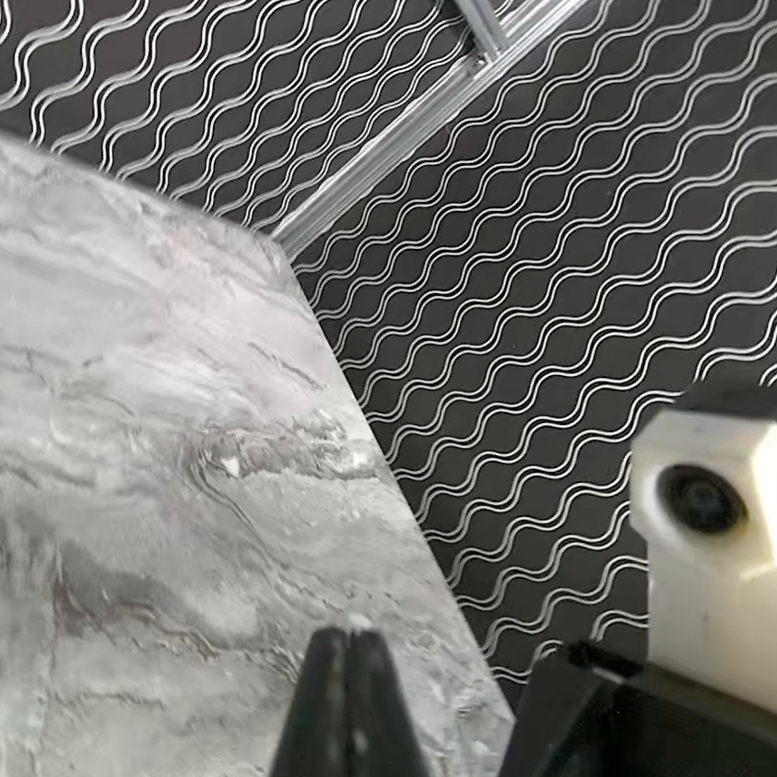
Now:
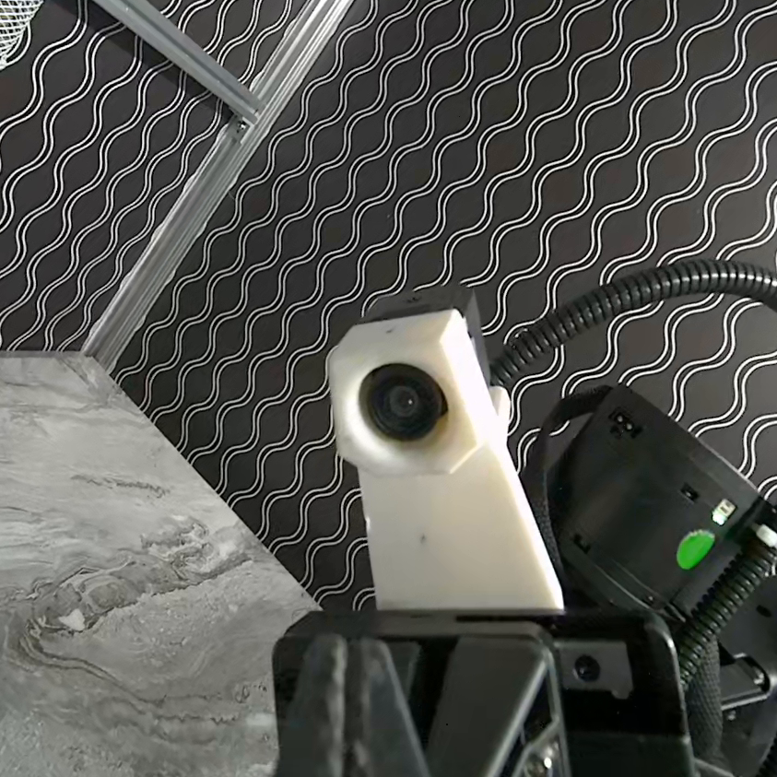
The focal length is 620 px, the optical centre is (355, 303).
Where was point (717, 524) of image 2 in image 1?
moved
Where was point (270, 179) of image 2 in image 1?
[491, 122]
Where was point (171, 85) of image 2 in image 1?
[429, 1]
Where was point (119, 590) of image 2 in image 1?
[269, 456]
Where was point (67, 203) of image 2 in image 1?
[302, 93]
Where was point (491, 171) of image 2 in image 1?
[743, 177]
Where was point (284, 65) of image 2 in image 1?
[541, 8]
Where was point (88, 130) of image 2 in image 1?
[342, 27]
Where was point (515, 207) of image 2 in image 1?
[759, 223]
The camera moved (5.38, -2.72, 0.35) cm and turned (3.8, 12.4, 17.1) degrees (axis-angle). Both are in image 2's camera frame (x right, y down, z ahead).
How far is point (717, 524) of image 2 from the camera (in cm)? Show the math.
Same point in image 1: it moved, so can't triangulate
Depth ≈ 19.9 cm
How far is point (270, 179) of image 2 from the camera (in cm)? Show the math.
Same point in image 1: (491, 122)
Lens distortion: small, but non-square pixels can throw off triangulation
Depth ≈ 84.3 cm
